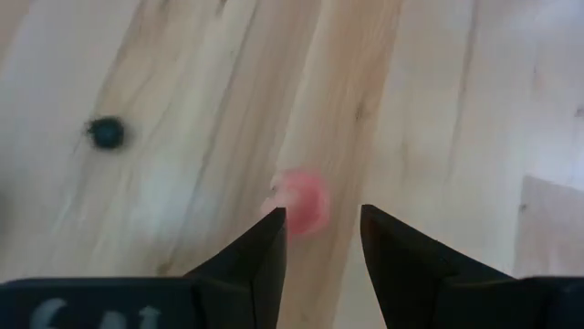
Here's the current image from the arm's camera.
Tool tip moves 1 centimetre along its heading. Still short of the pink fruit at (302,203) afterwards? yes
